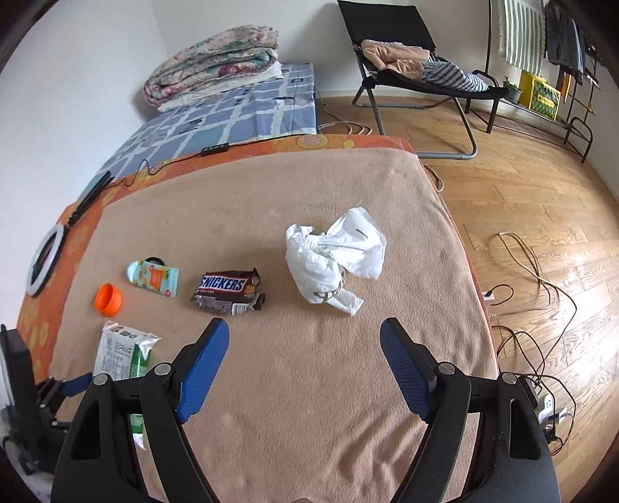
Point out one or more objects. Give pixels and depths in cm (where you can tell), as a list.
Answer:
- white bag (332,259): 20.5 cm
- ring light (44,259)
- folded quilt (212,62): 77.5 cm
- folding chair (393,26)

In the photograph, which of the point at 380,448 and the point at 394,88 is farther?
the point at 394,88

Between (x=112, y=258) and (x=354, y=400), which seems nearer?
(x=354, y=400)

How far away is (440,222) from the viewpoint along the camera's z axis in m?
0.276

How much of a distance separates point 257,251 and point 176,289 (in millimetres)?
111

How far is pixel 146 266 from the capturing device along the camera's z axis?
0.270 meters

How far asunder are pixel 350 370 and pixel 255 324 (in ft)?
0.336

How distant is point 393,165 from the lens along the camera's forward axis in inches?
13.45

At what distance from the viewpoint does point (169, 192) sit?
1.220 feet

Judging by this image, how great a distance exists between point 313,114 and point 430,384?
63.9cm

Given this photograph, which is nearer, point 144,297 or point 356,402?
point 356,402

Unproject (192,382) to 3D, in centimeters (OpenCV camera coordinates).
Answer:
(-4.0, 4.5, 7.0)

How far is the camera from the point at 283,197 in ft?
1.063

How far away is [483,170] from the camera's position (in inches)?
30.68

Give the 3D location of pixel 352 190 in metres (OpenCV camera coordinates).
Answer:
(0.066, -0.093, 0.319)

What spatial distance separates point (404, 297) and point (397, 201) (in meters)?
0.141

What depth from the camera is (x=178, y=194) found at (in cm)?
36.5

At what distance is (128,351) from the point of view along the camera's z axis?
0.620ft
